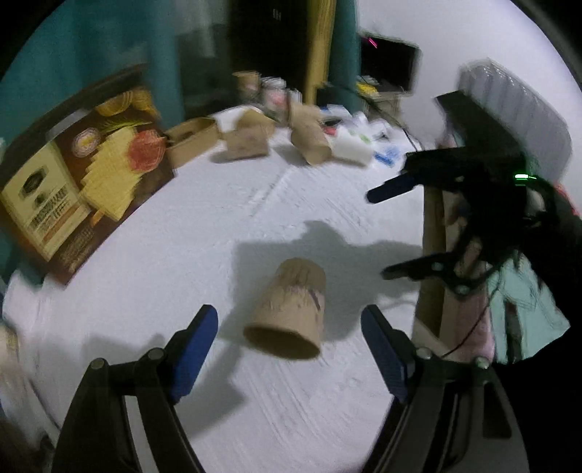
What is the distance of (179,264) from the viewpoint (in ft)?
0.927

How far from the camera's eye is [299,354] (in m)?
0.213

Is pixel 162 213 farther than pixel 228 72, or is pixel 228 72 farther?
pixel 228 72

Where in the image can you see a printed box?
[80,175]

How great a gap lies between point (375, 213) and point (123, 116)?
455mm

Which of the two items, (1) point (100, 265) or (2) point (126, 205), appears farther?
(2) point (126, 205)

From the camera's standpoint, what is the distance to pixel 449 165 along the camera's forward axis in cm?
16.2

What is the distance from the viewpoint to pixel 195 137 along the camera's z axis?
429mm

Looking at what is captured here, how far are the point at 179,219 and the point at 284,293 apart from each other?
9.65 inches

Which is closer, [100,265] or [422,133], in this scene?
[100,265]

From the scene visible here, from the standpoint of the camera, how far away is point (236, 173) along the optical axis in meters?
0.410

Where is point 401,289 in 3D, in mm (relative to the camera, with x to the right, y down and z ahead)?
(145, 53, 259)

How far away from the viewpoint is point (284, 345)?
21.9cm

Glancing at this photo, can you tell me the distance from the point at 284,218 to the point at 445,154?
0.776ft

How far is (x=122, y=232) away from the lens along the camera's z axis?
1.055 ft

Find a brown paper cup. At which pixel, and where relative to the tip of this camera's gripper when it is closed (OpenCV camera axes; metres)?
(289, 313), offset (0.001, 0.017, 0.042)

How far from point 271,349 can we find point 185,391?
15.9 centimetres

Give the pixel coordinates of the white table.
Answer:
(218,218)

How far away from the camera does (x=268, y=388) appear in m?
0.190

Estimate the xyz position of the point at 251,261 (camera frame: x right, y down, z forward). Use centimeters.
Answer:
(-4.8, 1.8, 28.6)
